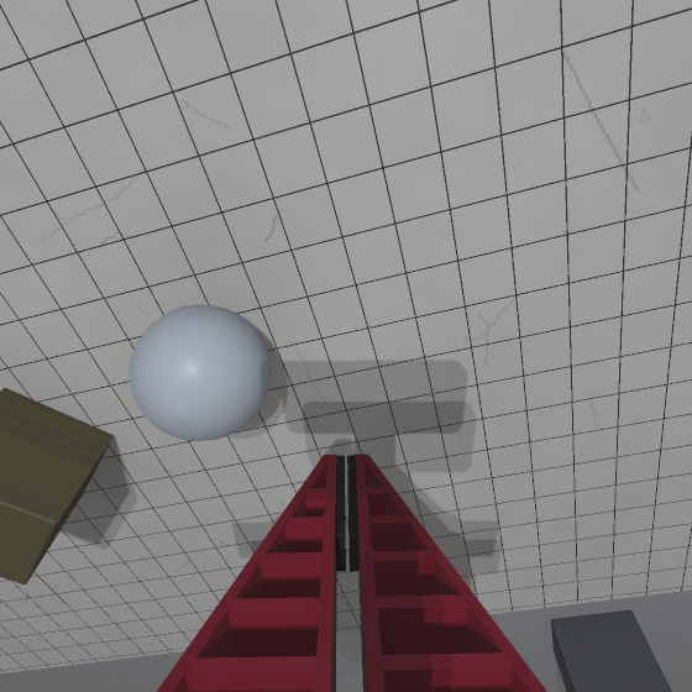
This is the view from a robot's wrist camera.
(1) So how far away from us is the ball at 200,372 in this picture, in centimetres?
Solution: 12.9 cm or so.
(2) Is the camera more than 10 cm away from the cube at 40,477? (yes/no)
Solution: yes
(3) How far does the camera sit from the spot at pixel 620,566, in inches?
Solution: It's about 9.1 in away.
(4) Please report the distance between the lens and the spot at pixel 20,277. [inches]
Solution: 6.2 in, roughly.
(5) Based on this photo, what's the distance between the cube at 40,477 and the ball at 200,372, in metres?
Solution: Approximately 0.085 m.
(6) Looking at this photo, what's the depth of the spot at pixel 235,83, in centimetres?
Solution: The camera is 12.6 cm from the spot at pixel 235,83.
